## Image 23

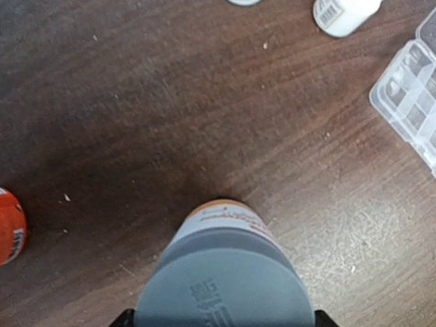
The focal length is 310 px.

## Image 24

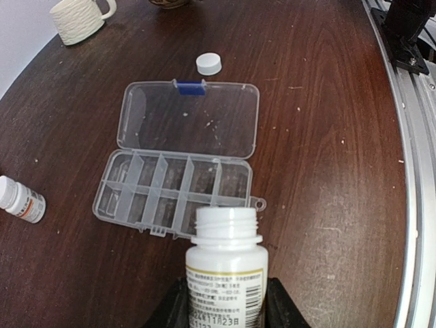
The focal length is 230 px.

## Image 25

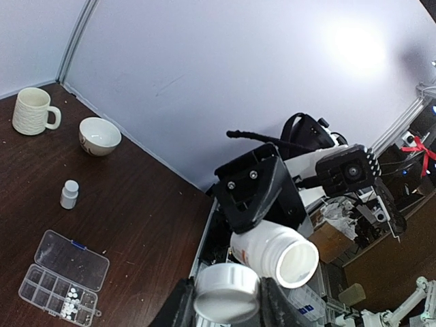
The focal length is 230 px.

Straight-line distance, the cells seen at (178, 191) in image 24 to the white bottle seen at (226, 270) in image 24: 5 inches.
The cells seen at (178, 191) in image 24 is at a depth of 7 inches.
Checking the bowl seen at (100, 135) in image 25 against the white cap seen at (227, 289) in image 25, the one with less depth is the white cap.
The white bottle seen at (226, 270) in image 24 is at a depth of 3 inches.
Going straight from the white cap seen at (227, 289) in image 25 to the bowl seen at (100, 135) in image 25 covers 24 inches.
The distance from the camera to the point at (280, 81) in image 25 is 24 inches.
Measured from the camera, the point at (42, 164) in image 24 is 9 inches away.
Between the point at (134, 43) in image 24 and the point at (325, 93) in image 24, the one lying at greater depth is the point at (134, 43) in image 24.
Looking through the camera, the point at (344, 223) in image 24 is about 7 inches away.
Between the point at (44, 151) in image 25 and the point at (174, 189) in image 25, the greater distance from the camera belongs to the point at (174, 189) in image 25.
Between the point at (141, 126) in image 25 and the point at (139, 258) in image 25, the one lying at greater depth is the point at (141, 126) in image 25.
